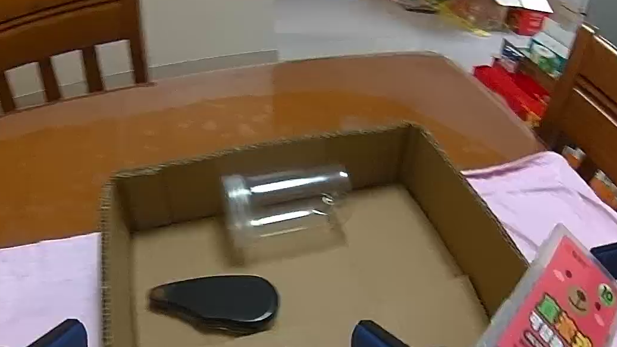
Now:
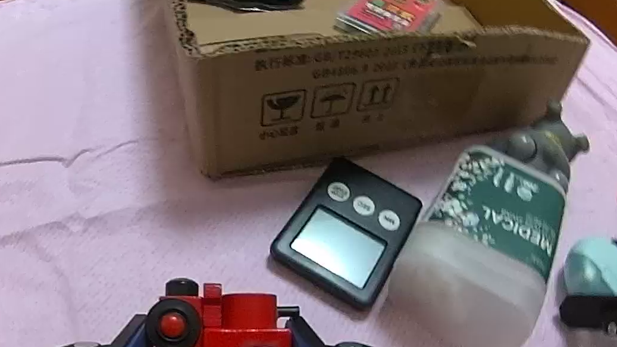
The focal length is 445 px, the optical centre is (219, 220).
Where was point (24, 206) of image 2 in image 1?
out of view
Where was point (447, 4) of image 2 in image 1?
[449, 274]
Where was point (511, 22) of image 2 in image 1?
hidden
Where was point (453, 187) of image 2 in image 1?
out of view
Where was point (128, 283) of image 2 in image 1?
out of view
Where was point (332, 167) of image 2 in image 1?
out of view
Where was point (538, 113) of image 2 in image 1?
out of view
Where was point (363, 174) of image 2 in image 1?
out of view
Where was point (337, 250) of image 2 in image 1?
out of view
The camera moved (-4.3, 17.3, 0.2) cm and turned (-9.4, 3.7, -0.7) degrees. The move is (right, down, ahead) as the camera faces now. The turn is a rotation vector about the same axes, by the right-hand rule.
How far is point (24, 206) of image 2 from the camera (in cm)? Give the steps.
Same point in image 1: out of view, so can't triangulate
Estimated depth ≈ 21.3 cm
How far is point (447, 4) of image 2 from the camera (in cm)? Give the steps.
Same point in image 1: (449, 274)
Lens distortion: too large to triangulate
Estimated depth ≈ 31.2 cm
